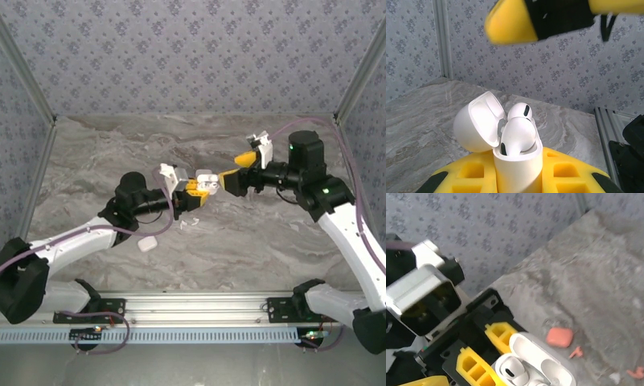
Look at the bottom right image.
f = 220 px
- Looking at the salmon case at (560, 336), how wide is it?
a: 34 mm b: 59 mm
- b
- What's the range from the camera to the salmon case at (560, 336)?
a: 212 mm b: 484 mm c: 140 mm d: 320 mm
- b
